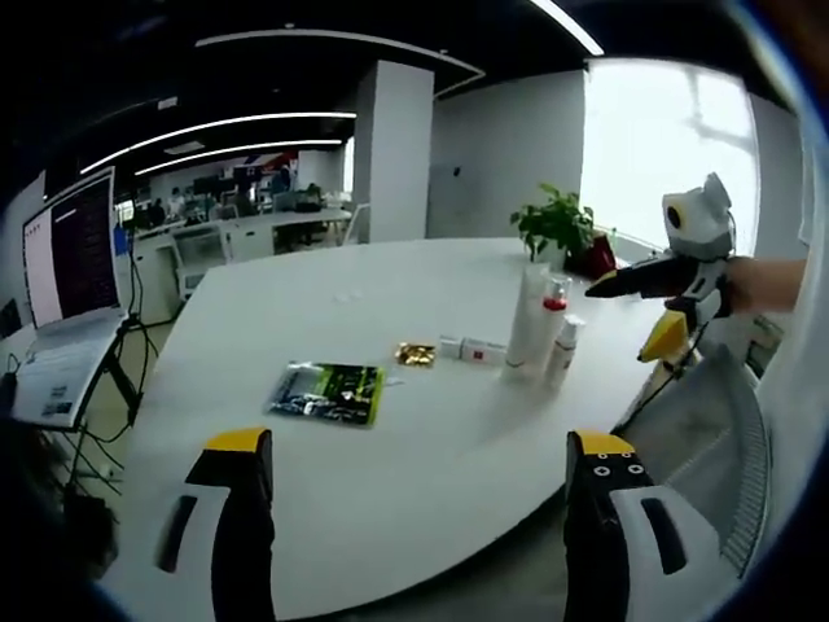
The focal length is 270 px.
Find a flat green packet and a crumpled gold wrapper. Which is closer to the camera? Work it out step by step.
Flat green packet: pixel (328, 390), depth ≈ 36.6 cm
Crumpled gold wrapper: pixel (415, 354), depth ≈ 46.9 cm
Depths: 36.6 < 46.9
Closer: flat green packet
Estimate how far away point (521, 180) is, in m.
2.606
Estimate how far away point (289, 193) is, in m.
3.089
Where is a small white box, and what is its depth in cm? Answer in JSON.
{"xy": [482, 351], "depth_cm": 44.5}
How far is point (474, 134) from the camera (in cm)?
293.7
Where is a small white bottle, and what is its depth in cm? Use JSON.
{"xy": [564, 351], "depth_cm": 35.1}
